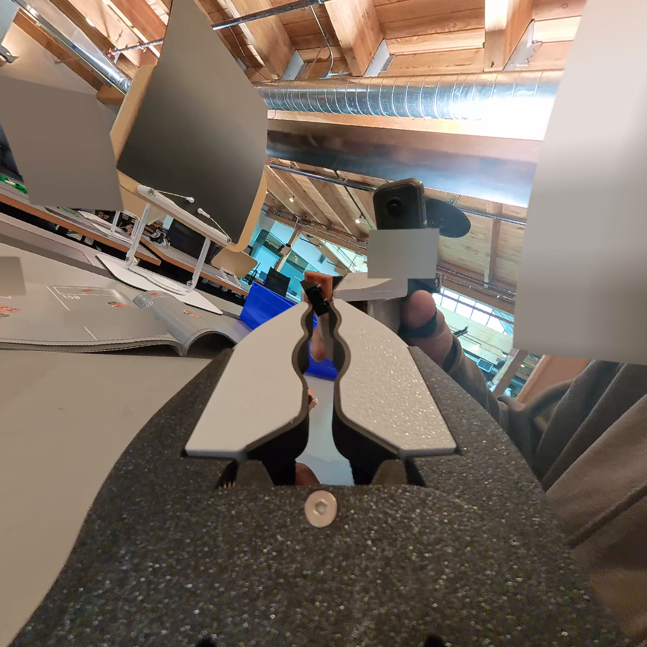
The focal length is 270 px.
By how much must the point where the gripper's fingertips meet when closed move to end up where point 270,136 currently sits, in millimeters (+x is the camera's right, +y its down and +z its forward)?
(-735, -2603, 3644)

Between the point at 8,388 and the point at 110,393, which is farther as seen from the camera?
the point at 110,393

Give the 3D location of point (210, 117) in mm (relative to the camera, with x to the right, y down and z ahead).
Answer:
(-250, -458, 602)

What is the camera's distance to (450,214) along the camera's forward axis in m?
1.750

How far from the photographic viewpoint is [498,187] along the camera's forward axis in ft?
6.914

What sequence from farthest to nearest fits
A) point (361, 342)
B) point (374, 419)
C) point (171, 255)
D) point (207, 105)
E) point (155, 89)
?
point (171, 255)
point (207, 105)
point (155, 89)
point (361, 342)
point (374, 419)

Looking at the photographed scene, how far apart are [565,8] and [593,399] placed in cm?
292.5

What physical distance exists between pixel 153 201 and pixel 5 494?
1.804 ft

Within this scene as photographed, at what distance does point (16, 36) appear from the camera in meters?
4.718

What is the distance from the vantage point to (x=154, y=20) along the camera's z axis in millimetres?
3946

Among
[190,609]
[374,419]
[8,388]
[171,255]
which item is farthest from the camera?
[171,255]

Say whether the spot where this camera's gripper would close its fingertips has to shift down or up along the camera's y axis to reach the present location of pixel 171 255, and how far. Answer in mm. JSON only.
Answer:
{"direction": "up", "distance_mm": 446}

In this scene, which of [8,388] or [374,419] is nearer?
[374,419]

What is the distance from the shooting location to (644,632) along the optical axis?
13.1cm

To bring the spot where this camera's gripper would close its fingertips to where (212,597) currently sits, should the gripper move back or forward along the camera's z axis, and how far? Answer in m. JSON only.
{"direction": "back", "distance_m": 0.104}

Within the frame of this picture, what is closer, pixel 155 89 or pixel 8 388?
pixel 8 388

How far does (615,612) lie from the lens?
141 millimetres

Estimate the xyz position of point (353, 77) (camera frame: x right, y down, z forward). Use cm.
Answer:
(26.2, -213.3, 235.5)

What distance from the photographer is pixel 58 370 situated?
0.647ft

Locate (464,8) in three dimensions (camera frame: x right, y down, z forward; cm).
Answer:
(105.7, -235.8, 203.5)

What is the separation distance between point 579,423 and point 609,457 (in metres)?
0.074

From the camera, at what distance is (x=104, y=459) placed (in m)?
0.154

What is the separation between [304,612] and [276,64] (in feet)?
14.447

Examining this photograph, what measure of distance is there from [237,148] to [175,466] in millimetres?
785

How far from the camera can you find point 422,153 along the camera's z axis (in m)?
2.502

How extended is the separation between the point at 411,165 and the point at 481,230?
271.1cm

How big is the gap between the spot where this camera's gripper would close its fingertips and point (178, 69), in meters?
0.684
